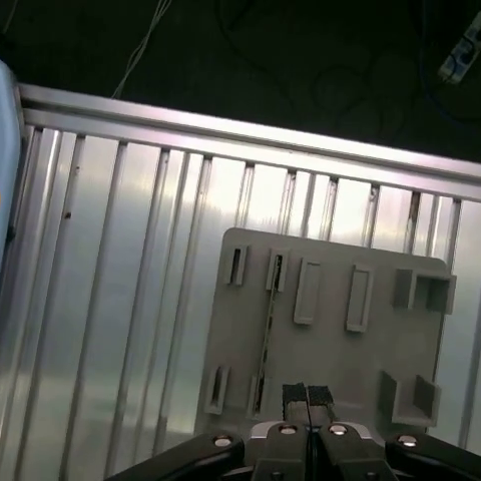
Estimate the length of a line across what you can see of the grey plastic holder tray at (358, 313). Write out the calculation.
Real size ≈ 20.7 cm
Edge pixels: (210, 328), (436, 360)
Apparent size = √((436 − 210)² + (360 − 328)²) = 228 px
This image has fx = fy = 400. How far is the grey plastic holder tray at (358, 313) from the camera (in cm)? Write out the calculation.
Distance = focal length × real size / apparent size = 400 × 20.7 / 228 = 36.3 cm
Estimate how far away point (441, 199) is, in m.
0.38
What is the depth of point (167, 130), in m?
0.37
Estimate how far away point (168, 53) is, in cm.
119.1
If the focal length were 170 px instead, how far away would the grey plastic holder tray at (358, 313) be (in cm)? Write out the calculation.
Distance = focal length × real size / apparent size = 170 × 20.7 / 228 = 15.4 cm
